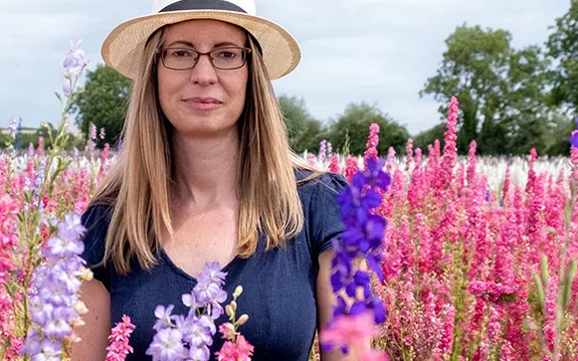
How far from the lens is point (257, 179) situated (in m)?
4.21

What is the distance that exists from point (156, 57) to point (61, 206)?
3415mm

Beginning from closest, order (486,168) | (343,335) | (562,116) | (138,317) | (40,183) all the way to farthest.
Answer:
(343,335), (40,183), (138,317), (486,168), (562,116)

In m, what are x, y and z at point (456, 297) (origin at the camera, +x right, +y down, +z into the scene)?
(1.21, 0.86, 7.48)

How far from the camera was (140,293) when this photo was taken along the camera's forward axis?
3987 millimetres

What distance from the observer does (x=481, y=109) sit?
66425 mm

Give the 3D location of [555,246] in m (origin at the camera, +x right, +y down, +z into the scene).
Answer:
(1.87, 0.47, 7.35)

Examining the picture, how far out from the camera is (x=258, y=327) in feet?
12.7

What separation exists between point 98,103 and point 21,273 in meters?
56.5

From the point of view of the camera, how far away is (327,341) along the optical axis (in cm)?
126

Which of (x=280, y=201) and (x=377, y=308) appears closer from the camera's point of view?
(x=377, y=308)

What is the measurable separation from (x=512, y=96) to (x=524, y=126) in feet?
8.48

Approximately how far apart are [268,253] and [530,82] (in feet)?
213

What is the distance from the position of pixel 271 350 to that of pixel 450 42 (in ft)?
220

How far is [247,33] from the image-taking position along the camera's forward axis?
4240 mm

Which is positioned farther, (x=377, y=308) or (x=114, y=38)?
(x=114, y=38)

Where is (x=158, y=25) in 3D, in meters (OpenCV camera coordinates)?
(-0.53, -0.62, 4.16)

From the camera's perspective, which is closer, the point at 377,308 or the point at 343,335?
the point at 343,335

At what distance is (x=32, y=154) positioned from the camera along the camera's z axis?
6021 mm

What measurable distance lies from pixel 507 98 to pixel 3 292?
6671 cm

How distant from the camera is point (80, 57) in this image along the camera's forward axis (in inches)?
126

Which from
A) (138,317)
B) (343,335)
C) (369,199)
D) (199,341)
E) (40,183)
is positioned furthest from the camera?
(138,317)

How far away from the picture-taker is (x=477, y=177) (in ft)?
35.1
